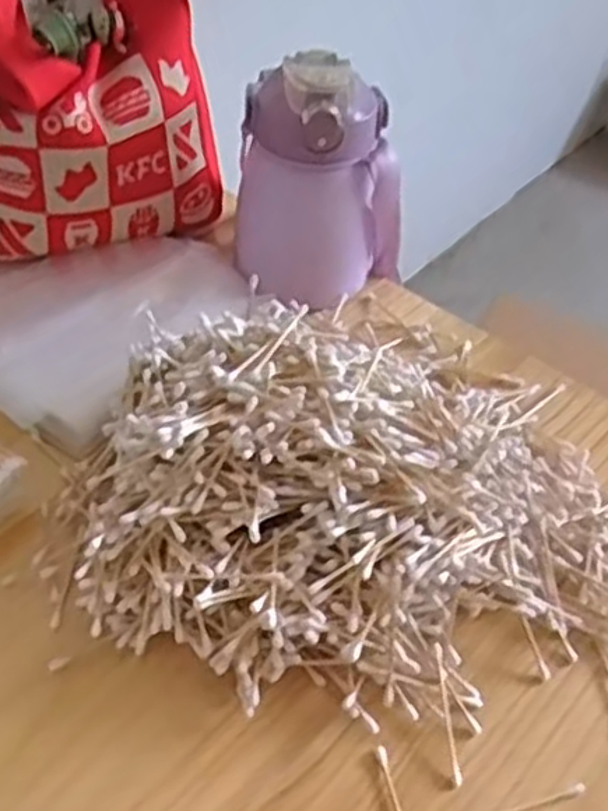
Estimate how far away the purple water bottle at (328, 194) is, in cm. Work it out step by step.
Opposite edges: (318, 50), (318, 308)
Real size ~ 19.2 cm
Size in pixels = 308 - 50 = 258 px
Focal length ~ 950 px
Depth = focal length * real size / size in pixels = 950 * 19.2 / 258 = 70.7 cm
